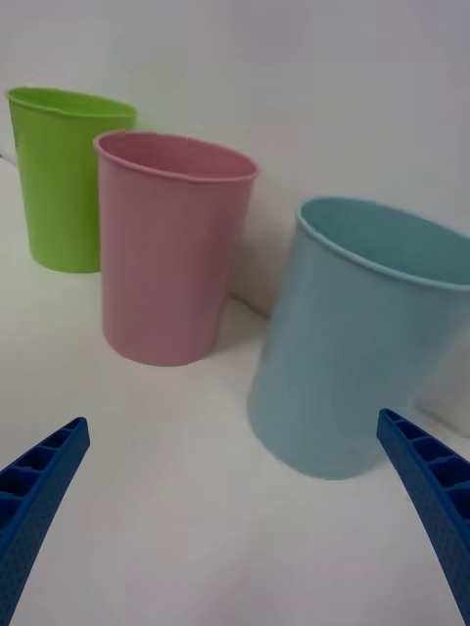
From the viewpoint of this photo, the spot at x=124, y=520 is 30.1 centimeters away.
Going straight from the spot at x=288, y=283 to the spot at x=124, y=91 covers 47.3 centimeters.
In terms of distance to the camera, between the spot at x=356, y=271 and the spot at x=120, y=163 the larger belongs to the spot at x=120, y=163.
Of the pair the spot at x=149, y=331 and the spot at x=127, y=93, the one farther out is the spot at x=127, y=93.
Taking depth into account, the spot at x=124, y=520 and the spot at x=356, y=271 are 25.8 centimeters apart.
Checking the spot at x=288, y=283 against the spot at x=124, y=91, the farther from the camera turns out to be the spot at x=124, y=91.
